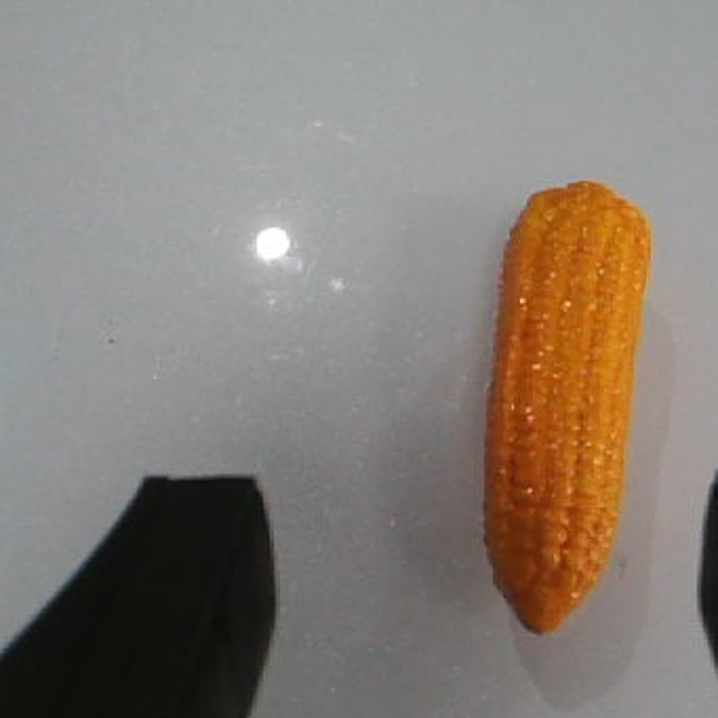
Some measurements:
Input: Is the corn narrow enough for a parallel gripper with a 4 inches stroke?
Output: Yep
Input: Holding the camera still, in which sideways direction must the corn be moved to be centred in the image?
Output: left
